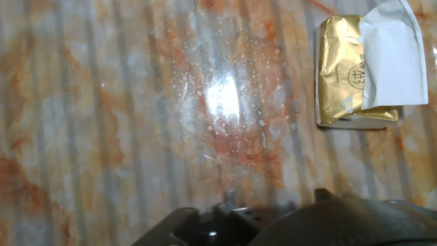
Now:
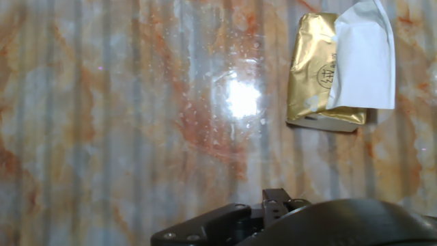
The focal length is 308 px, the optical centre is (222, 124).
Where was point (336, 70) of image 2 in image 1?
[366, 70]
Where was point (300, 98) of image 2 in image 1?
[333, 100]
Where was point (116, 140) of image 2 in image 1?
[146, 161]
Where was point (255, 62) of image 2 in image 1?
[278, 68]
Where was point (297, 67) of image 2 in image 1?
[326, 71]
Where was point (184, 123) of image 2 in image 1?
[214, 136]
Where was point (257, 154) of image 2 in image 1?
[291, 159]
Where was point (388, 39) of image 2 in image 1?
[416, 36]
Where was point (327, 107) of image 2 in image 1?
[362, 108]
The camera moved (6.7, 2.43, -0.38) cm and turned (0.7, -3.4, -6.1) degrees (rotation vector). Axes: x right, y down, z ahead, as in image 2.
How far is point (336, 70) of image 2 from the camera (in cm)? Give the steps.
Match in image 1: (366, 70)
Lens distortion: small
With the camera's turn undone = (366, 70) rotated by (-0.7, 3.4, 6.1) degrees = (394, 89)
Shift in x = 394 - 336 = 58 px
Pixels from centre = 394 - 222 = 172 px
Depth = (focal length * move right - pixels from centre * move ahead) / shift = (308 * 6.7 - 172 * (-0.38)) / 58 = (2063.6 - (-65.36)) / 58 = 2128.96 / 58 = 36.7 cm
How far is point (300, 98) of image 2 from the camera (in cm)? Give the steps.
Match in image 1: (333, 100)
Lens distortion: small
With the camera's turn undone = (333, 100) rotated by (-0.7, 3.4, 6.1) degrees = (356, 116)
Shift in x = 356 - 300 = 56 px
Pixels from centre = 356 - 222 = 134 px
Depth = (focal length * move right - pixels from centre * move ahead) / shift = (308 * 6.7 - 134 * (-0.38)) / 56 = (2063.6 - (-50.92)) / 56 = 2114.52 / 56 = 37.8 cm
